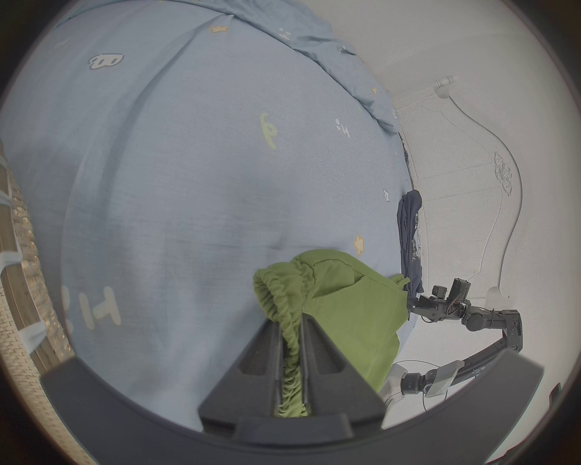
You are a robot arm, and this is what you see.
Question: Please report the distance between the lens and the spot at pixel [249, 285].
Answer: About 13.2cm

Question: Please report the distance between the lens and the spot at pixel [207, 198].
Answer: About 11.7cm

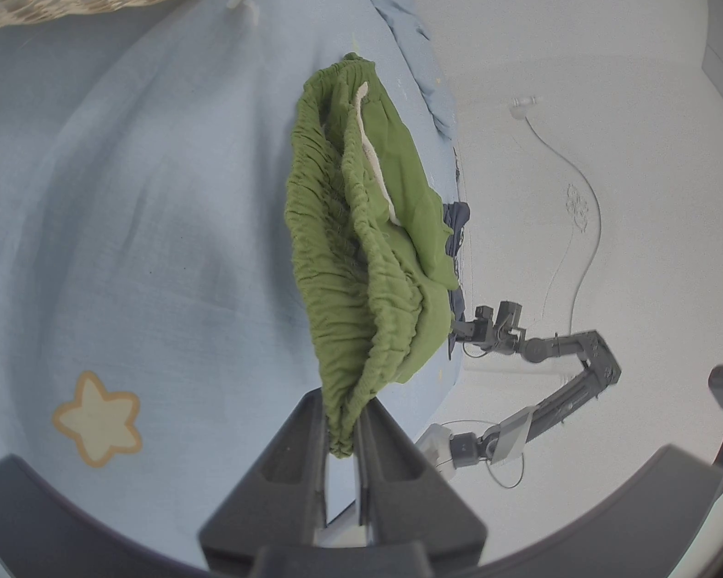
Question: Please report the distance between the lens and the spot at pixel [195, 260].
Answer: About 8.9cm

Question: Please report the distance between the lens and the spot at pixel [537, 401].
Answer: About 78.2cm

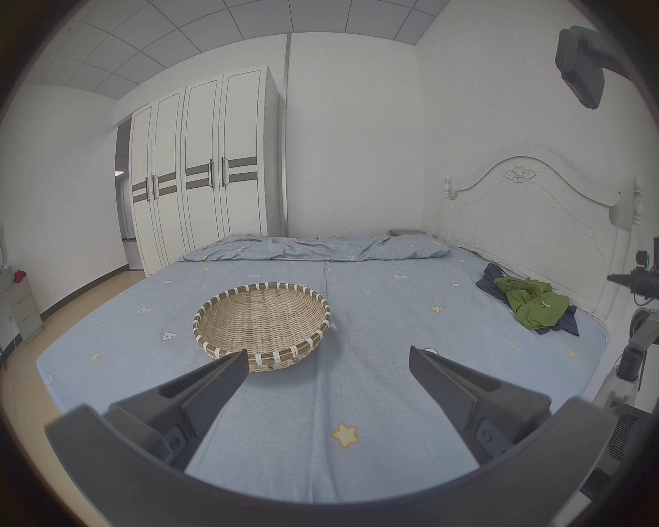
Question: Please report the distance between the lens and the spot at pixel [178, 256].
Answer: About 139.4cm

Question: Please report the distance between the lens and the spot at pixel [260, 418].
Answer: About 19.5cm

